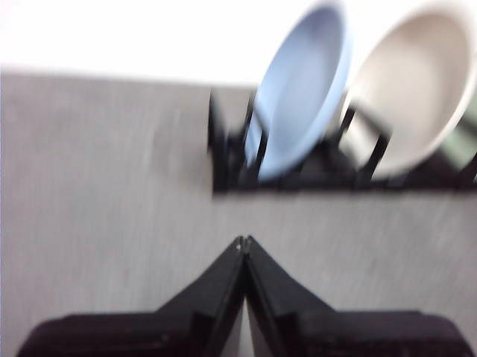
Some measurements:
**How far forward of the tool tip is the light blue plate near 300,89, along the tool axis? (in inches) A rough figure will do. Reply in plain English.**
The gripper's remaining advance to be level with the light blue plate near 300,89 is 13 in.

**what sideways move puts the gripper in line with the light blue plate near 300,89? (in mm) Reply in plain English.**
Lining my fingers up with the light blue plate near 300,89 takes a sideways move of 69 mm to the right.

